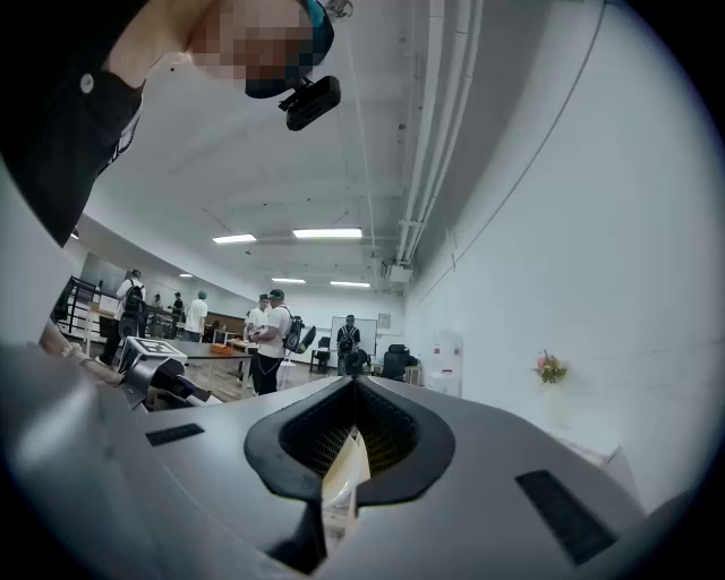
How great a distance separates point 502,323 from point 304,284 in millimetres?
5603

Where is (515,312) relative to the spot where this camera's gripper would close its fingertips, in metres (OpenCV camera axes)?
(1.033, 0.093, 0.762)

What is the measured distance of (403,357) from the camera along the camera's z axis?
3.12 metres

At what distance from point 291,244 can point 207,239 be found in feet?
9.69

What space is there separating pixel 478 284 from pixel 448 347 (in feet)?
2.43

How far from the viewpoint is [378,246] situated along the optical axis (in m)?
4.15

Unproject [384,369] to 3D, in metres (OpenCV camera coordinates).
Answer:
(0.500, 1.558, 3.096)

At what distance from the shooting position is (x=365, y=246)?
4.25 metres

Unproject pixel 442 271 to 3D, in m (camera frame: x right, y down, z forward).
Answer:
(1.285, -0.285, 2.447)

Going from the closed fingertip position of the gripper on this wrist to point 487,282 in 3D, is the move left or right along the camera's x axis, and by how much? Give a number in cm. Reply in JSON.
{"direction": "right", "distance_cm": 111.0}

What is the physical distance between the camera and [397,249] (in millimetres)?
3571

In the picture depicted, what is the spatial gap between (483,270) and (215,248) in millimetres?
6631

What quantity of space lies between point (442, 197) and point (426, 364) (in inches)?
114.43

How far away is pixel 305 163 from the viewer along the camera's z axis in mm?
2386

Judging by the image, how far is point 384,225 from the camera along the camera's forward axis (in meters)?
3.68

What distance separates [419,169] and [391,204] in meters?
1.78

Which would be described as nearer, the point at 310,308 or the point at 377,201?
the point at 377,201

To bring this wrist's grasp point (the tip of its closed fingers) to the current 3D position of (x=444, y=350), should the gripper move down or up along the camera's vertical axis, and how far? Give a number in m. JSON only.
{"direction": "down", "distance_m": 0.609}

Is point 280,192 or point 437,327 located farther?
point 280,192

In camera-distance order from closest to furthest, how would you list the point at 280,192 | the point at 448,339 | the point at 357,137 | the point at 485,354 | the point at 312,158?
the point at 485,354
the point at 448,339
the point at 357,137
the point at 312,158
the point at 280,192

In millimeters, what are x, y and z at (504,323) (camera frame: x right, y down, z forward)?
(1038, 240, 978)

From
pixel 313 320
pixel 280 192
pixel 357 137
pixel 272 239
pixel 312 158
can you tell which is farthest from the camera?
pixel 313 320

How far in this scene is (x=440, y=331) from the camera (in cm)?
176.9

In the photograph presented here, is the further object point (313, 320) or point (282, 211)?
point (313, 320)

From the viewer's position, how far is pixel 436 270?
272.6cm

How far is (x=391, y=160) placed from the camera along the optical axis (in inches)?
88.79

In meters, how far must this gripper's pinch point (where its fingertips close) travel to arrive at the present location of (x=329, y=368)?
5.49
